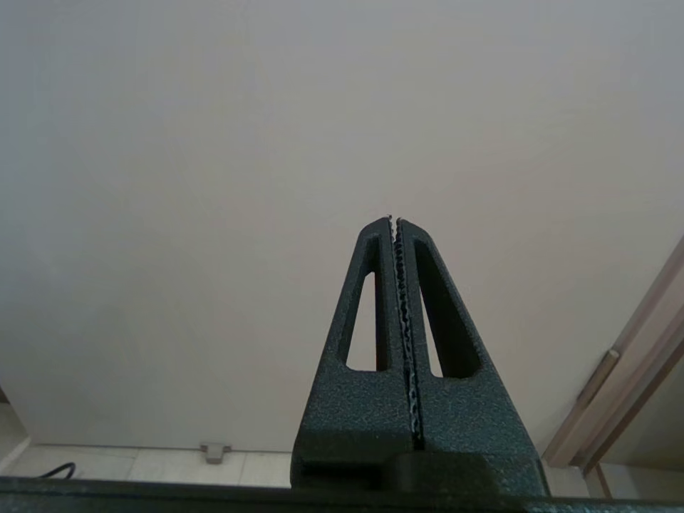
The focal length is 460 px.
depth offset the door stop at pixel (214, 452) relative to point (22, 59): 361 millimetres
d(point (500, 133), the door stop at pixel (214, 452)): 692 millimetres
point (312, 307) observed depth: 605 millimetres
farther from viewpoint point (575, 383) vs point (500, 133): Point (575, 383)
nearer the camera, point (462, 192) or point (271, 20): Point (271, 20)
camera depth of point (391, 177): 489 millimetres
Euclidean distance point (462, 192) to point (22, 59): 459 millimetres
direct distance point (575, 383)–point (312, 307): 427 millimetres
